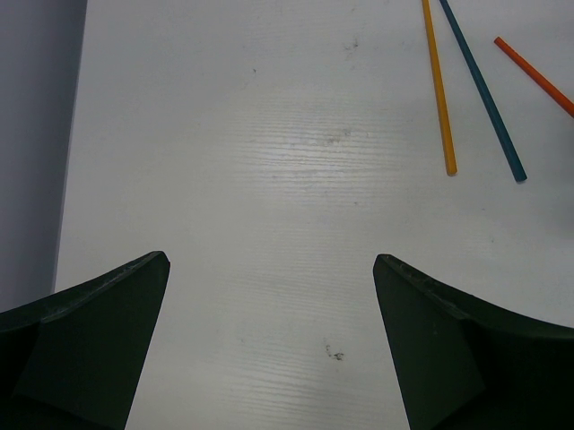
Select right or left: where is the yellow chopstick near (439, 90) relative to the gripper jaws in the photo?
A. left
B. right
B.
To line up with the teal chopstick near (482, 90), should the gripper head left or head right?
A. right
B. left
A.
